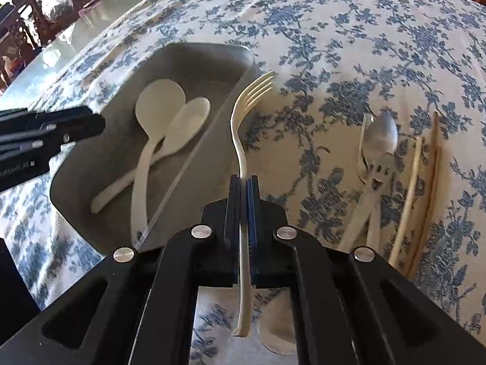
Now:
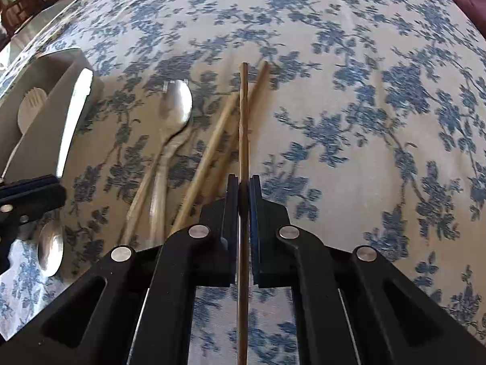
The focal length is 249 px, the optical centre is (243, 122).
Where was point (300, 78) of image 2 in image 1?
[461, 131]
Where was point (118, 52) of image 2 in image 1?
[265, 57]
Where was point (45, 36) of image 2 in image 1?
[138, 16]
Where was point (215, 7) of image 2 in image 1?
[364, 31]
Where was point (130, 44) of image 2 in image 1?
[280, 52]
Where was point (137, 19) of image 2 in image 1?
[274, 22]
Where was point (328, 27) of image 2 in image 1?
[468, 81]
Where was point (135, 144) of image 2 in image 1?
[329, 176]
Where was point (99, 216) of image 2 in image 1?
hidden
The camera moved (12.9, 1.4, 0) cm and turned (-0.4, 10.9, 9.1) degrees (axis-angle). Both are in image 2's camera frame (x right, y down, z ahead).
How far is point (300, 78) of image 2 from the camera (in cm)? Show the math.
Match in image 1: (461, 131)
Lens distortion: too large to triangulate
Depth by eye ≈ 21.3 cm
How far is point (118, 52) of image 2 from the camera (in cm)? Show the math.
Match in image 1: (265, 57)
Lens distortion: too large to triangulate
Depth by eye ≈ 29.7 cm
